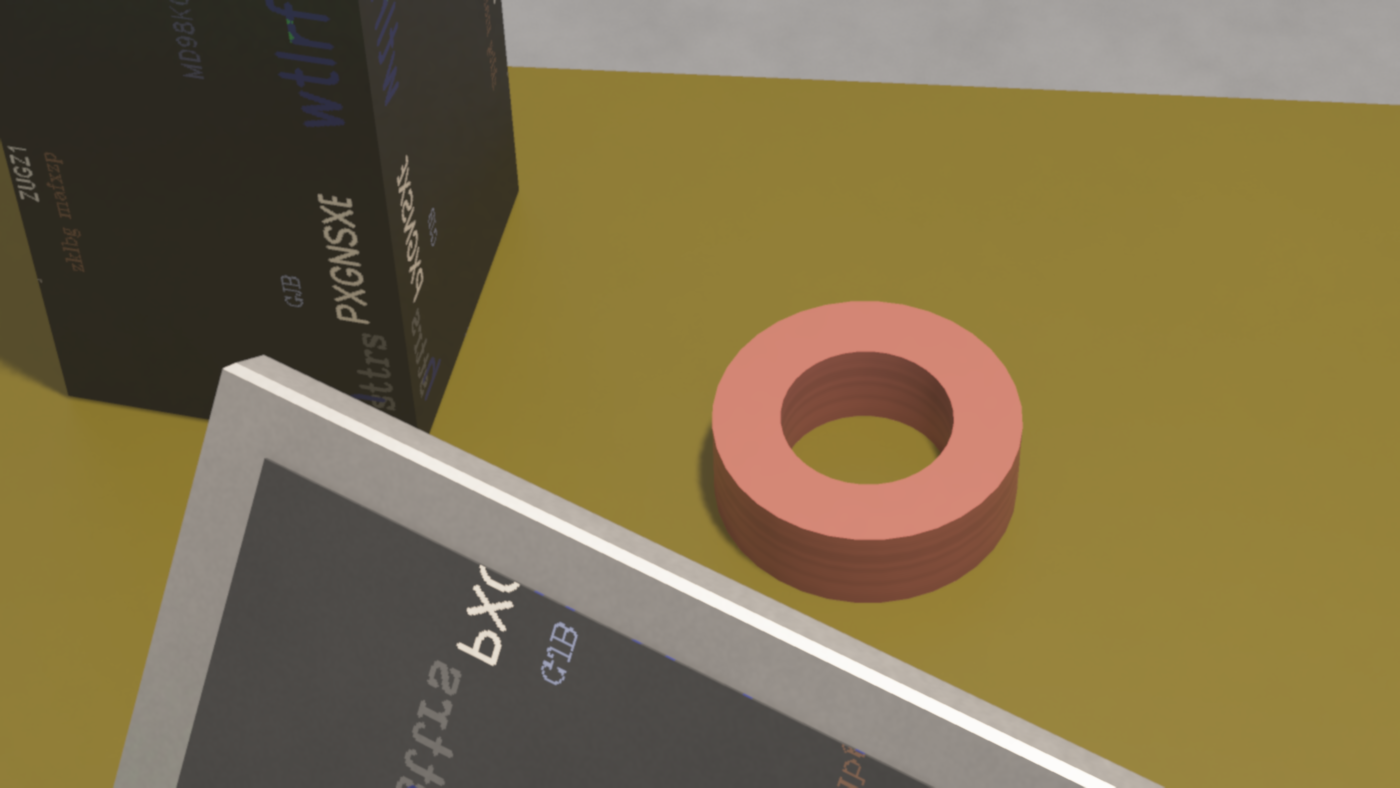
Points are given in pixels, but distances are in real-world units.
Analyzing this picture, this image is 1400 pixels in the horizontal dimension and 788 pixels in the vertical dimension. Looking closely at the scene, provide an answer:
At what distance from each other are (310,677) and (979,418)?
228 millimetres

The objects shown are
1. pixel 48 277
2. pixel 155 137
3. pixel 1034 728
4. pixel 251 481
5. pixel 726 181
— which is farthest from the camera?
pixel 726 181

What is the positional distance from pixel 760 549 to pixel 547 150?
11.7 cm

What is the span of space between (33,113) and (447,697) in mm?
219

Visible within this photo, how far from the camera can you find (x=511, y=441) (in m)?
0.622

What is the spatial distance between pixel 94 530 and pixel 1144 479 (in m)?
0.198

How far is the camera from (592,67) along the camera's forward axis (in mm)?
1642

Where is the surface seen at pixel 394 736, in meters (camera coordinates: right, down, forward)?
(-0.037, 0.041, 0.391)

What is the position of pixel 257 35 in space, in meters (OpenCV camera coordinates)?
(-0.074, -0.060, 0.541)

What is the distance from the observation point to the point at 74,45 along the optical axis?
553mm

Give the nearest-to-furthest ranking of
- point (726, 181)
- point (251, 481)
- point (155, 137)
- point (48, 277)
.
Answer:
1. point (251, 481)
2. point (155, 137)
3. point (48, 277)
4. point (726, 181)

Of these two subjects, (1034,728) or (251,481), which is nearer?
(1034,728)

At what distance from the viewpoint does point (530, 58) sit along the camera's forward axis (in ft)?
5.405

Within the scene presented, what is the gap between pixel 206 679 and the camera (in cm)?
40.2

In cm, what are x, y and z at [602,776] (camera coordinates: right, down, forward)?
(-1.1, 4.5, 37.9)

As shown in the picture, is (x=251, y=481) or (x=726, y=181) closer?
(x=251, y=481)

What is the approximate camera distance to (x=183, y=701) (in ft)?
1.329

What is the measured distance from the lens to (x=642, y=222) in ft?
2.159

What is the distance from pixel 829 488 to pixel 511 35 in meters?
1.095

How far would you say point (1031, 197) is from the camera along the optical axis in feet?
2.166

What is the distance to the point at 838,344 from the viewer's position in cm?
61.1

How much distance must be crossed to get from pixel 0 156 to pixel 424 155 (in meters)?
0.130

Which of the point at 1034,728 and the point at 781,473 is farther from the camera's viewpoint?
the point at 781,473
